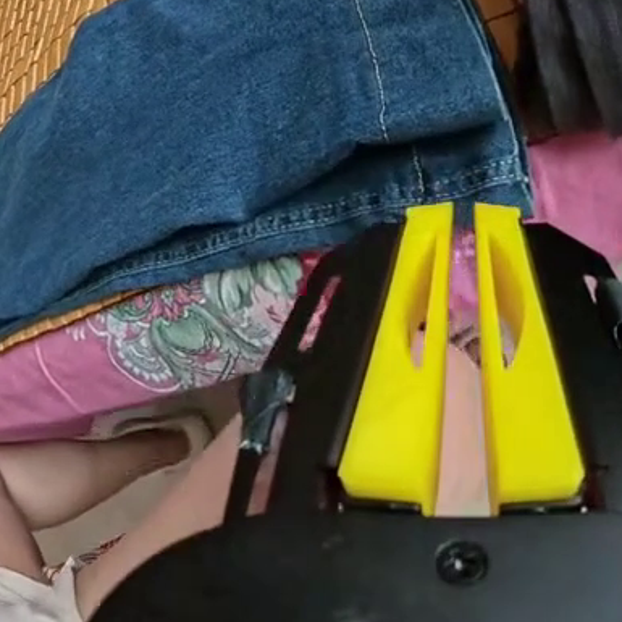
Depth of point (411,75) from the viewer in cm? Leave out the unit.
20

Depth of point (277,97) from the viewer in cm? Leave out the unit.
24

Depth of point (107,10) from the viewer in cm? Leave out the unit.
33

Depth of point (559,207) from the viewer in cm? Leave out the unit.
20

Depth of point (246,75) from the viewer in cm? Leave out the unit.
25

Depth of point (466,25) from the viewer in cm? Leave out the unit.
19

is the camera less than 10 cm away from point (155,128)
no

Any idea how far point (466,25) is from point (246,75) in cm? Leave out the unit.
13

